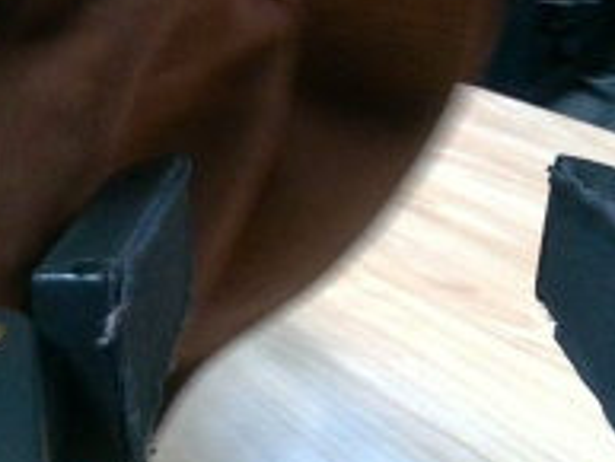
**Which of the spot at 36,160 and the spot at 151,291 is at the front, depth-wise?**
spot at 151,291

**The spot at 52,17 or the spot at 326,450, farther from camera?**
spot at 326,450

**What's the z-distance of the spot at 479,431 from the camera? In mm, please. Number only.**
348

